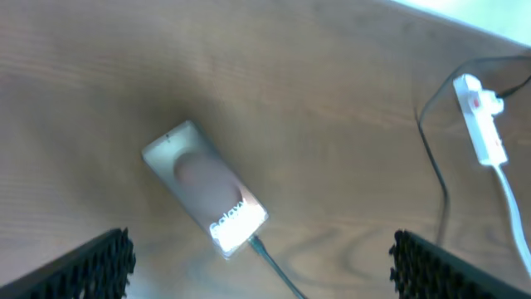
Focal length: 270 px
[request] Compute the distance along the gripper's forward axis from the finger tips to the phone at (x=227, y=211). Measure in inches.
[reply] Around 7.9 in forward.
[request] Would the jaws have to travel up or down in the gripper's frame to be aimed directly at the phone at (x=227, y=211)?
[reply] Move down.
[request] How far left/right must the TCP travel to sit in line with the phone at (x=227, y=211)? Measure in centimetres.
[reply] Estimate: 5.0 cm left.
